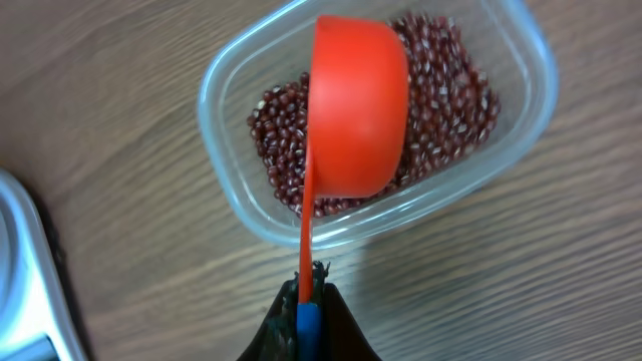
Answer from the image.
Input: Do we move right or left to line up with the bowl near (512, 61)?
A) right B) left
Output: A
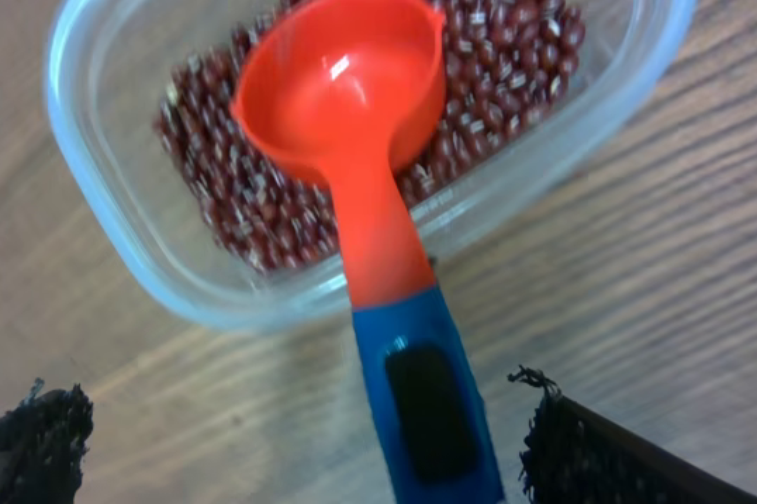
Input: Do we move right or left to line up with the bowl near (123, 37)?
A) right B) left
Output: B
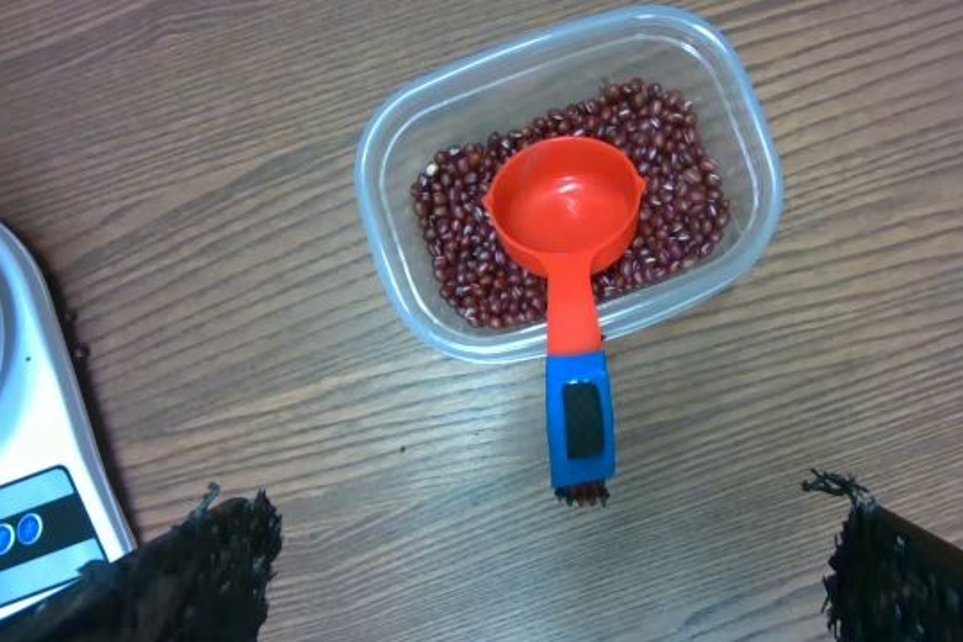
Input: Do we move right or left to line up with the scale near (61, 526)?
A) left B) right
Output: A
